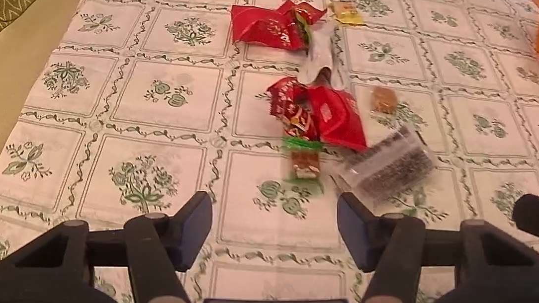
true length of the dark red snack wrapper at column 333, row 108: 4.9 centimetres
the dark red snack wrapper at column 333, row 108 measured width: 3.4 centimetres
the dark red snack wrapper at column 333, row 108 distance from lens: 28.3 centimetres
